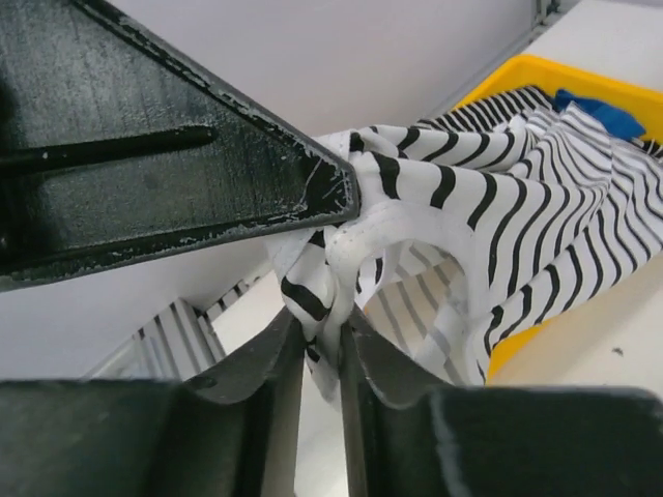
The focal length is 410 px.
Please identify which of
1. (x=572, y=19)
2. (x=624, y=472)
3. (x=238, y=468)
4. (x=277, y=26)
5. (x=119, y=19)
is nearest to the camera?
(x=624, y=472)

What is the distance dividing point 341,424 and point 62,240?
37.2cm

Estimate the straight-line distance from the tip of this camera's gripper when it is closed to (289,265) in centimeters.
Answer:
4.2

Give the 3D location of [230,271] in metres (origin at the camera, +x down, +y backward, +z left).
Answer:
(0.030, -0.614, 0.153)

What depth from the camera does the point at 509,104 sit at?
17.53 inches

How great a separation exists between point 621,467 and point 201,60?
19.01 inches

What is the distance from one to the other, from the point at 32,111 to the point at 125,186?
2.2 cm

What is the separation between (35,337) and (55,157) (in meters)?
0.550

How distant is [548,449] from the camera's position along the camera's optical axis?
0.031 metres

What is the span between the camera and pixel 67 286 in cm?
49.7

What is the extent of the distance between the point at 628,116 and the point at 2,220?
0.500m

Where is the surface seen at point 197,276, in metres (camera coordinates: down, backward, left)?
(0.036, -0.590, 0.195)

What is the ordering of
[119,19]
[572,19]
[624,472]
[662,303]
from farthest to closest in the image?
[572,19] > [662,303] > [119,19] > [624,472]

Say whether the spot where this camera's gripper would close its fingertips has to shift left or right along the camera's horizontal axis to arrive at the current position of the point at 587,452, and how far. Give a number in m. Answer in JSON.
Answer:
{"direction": "right", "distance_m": 0.023}

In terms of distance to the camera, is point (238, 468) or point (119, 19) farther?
point (119, 19)

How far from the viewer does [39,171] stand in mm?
82

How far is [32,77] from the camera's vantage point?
7.9 cm

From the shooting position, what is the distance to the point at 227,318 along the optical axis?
1.782ft

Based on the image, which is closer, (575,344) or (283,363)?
(283,363)

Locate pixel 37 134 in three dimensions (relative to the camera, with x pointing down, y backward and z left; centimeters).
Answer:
(-2.4, -8.0, 5.9)

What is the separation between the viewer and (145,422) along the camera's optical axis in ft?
0.104

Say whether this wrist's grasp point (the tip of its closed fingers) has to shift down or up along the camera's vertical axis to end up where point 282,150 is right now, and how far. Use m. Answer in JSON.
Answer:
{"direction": "up", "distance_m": 0.043}

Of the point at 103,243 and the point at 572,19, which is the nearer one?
the point at 103,243

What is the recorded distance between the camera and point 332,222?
98 mm

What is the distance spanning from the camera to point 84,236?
0.280ft

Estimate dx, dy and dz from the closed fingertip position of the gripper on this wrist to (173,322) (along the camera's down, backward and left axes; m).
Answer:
(0.080, -0.425, 0.220)
